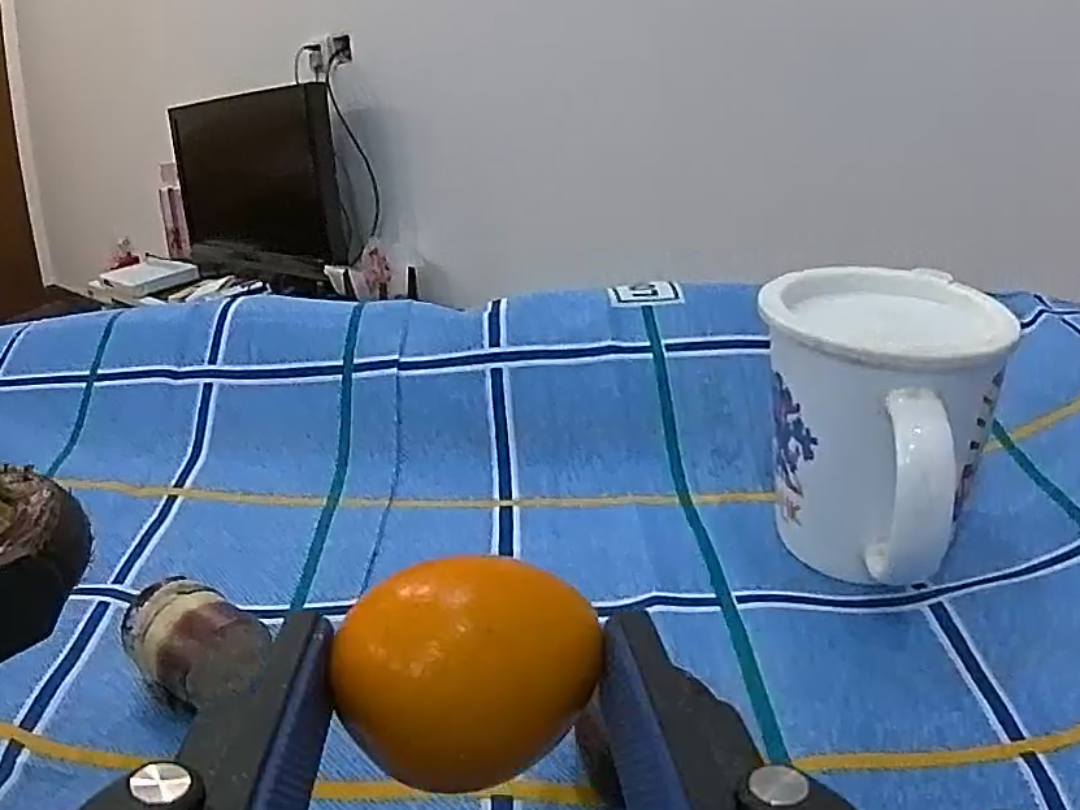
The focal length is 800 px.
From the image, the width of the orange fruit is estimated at 0.037 m.
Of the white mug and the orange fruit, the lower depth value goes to the orange fruit.
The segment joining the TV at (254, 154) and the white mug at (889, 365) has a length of 1.948 m.
